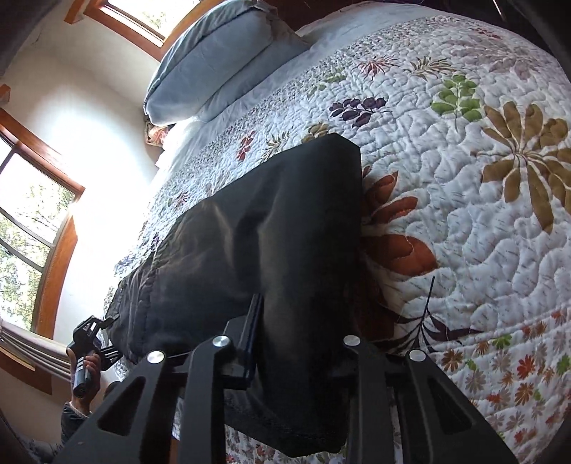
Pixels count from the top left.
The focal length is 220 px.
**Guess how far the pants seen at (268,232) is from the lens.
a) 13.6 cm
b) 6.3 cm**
a)

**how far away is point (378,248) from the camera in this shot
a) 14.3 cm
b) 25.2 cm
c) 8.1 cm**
a)

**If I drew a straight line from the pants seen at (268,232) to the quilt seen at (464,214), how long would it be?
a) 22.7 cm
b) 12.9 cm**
b)

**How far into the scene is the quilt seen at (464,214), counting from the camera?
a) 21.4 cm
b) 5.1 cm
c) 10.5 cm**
c)

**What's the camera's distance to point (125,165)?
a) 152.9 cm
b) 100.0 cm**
a)

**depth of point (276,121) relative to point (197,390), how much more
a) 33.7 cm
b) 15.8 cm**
a)

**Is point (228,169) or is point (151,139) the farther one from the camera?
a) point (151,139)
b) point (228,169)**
a)

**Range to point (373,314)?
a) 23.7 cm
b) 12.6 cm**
b)

